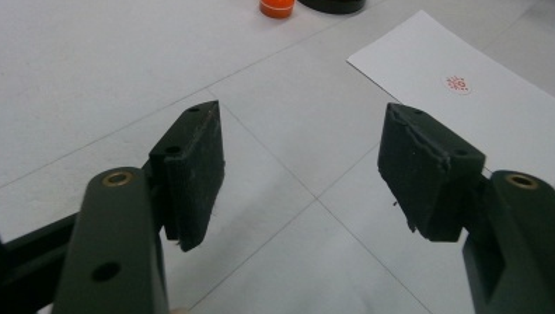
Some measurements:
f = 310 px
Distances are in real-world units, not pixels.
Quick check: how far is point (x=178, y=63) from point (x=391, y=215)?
5.9 inches
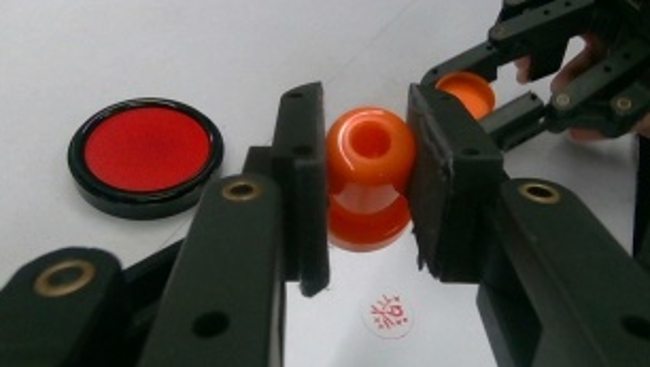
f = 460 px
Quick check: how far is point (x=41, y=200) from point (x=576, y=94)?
9.1 inches
